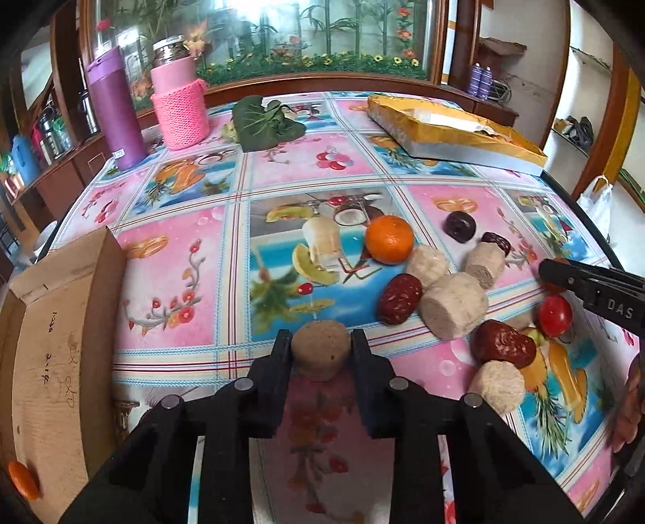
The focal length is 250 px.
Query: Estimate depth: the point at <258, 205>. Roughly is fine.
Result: 20 cm
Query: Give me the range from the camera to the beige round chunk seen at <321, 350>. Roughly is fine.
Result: 11 cm
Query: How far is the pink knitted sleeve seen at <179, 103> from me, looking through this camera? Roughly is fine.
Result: 25 cm
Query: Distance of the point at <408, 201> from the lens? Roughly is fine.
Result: 21 cm
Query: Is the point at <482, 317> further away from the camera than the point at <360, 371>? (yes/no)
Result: Yes
